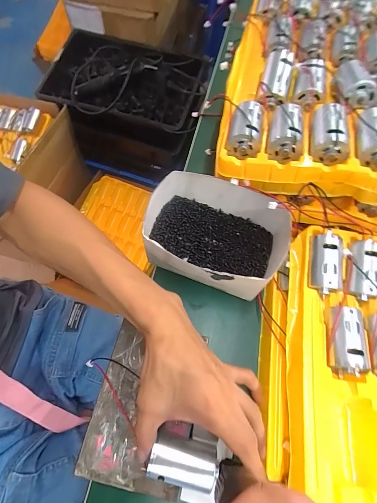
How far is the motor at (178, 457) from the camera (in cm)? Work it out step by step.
Edge pixels: (152, 447), (219, 470)
True span ≈ 6.4 cm
Span in pixels = √((219 − 152)² + (470 − 447)²) = 71 px
Focal length ≈ 280 px
Depth = focal length × true span ÷ span in pixels = 280 × 6.4 ÷ 71 = 25.2 cm
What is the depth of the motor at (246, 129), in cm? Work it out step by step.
Edge pixels: (250, 100), (240, 159)
True span ≈ 6.4 cm
Span in pixels = √((250 − 240)² + (159 − 100)²) = 60 px
Depth = focal length × true span ÷ span in pixels = 280 × 6.4 ÷ 60 = 29.9 cm
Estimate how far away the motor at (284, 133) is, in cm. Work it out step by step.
Edge pixels: (286, 103), (284, 164)
True span ≈ 6.3 cm
Span in pixels = √((286 − 284)² + (164 − 103)²) = 61 px
Depth = focal length × true span ÷ span in pixels = 280 × 6.3 ÷ 61 = 28.9 cm
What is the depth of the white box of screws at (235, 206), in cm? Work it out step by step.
Edge pixels: (146, 207), (285, 260)
True span ≈ 17.3 cm
Span in pixels = √((285 − 146)² + (260 − 207)²) = 149 px
Depth = focal length × true span ÷ span in pixels = 280 × 17.3 ÷ 149 = 32.5 cm
